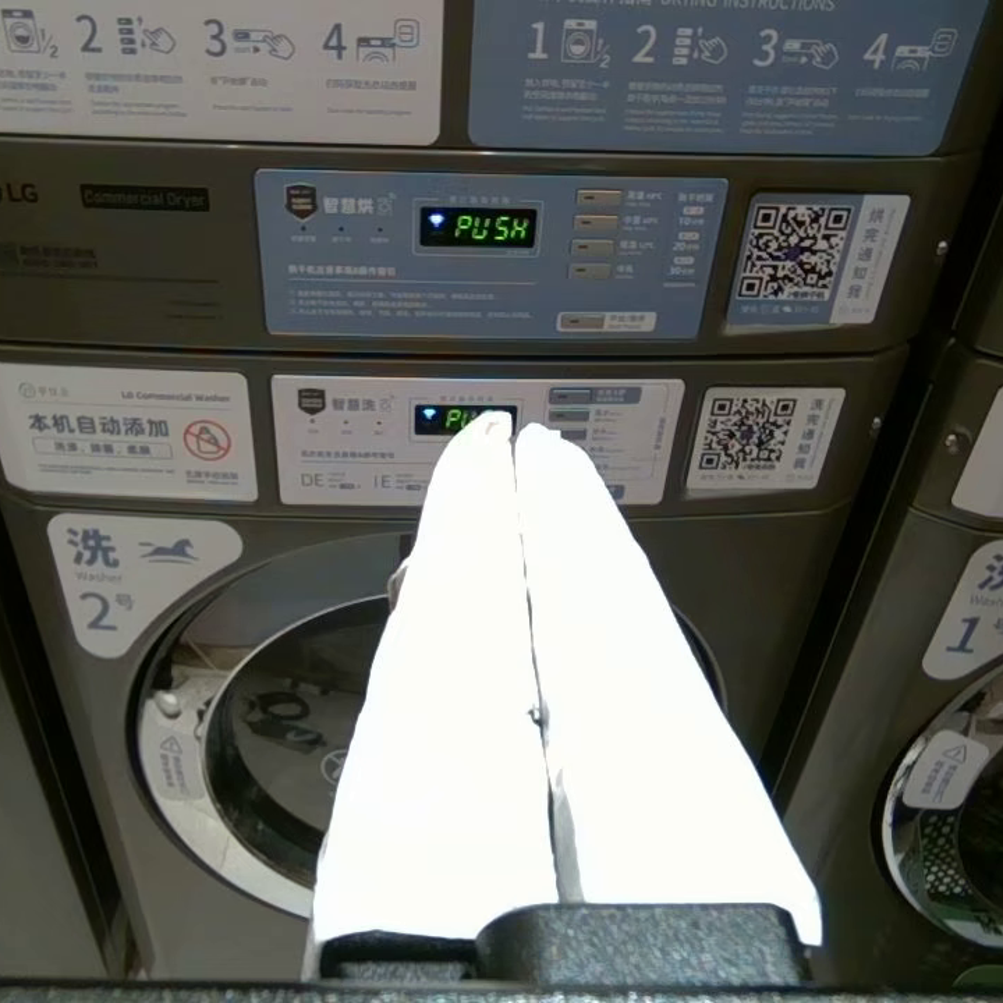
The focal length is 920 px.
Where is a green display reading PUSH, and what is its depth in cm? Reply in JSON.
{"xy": [456, 224], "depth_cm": 55.1}
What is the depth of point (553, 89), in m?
0.508
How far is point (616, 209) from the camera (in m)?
0.548
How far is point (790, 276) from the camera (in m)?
0.585
